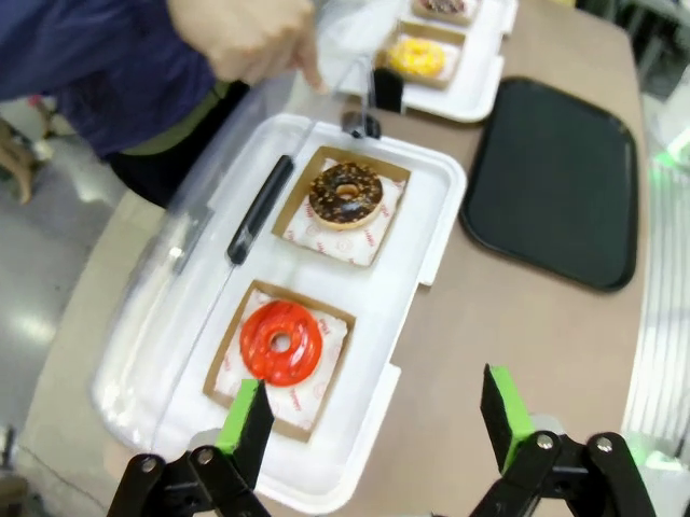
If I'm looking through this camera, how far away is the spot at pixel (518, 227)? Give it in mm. Its depth is about 469 millimeters.
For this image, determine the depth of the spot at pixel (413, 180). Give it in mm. Depth: 497 millimeters.
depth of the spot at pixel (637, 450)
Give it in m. About 0.451 meters from the camera.
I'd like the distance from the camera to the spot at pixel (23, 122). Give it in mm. Its depth is about 1992 millimeters.
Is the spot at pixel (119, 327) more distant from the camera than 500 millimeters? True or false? False.
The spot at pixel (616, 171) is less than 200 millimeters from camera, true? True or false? False.
